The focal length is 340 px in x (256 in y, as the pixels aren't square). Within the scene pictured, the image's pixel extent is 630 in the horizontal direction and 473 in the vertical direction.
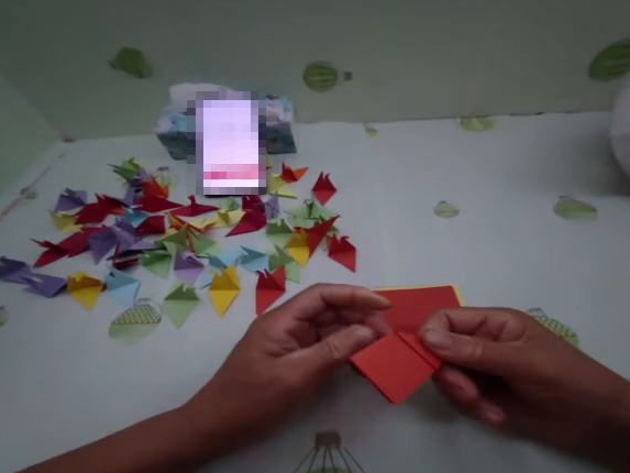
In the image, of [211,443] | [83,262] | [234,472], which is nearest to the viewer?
[211,443]

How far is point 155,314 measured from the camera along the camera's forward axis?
1.006ft

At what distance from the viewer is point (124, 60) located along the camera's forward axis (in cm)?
45.1

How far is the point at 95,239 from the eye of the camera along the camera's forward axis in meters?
0.36

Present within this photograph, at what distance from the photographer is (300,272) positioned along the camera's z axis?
12.99 inches

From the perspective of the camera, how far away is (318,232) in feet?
1.13

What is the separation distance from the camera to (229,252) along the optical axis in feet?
1.15

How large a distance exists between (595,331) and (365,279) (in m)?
0.19

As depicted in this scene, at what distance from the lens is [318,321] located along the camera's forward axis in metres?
0.22

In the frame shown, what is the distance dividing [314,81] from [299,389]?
49.2cm

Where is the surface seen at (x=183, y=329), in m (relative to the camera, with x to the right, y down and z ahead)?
(-0.113, 0.107, 0.295)

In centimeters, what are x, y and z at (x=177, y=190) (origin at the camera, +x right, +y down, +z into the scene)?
(-17.3, -7.6, 44.5)

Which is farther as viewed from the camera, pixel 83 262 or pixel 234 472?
pixel 83 262

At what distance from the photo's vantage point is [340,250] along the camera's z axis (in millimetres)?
337

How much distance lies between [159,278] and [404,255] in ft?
0.80

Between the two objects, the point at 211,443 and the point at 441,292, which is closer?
the point at 211,443

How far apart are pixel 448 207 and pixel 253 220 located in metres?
0.21

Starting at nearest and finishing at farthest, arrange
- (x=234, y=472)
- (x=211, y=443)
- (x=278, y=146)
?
(x=211, y=443) → (x=234, y=472) → (x=278, y=146)

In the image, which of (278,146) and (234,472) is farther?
(278,146)

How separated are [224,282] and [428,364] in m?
0.20

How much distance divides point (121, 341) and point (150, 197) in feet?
0.73

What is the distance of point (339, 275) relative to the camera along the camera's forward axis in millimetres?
320

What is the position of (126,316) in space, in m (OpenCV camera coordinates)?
(-0.169, 0.096, 0.309)
